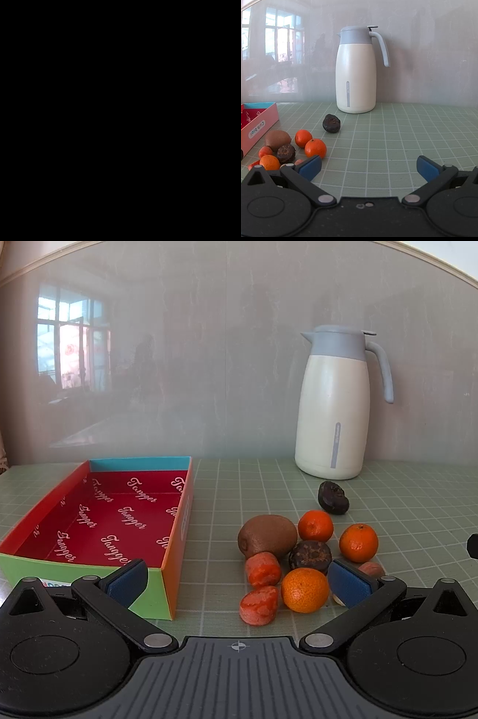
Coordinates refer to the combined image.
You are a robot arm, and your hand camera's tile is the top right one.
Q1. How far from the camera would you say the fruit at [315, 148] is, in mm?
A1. 256 mm.

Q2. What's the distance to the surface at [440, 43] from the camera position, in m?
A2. 0.44 m.

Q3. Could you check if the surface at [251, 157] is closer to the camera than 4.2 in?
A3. Nope.

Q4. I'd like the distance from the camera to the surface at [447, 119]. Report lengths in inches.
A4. 16 in.

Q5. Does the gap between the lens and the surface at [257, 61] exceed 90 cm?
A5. Nope.

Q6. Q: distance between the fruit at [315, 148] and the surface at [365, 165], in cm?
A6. 10 cm.

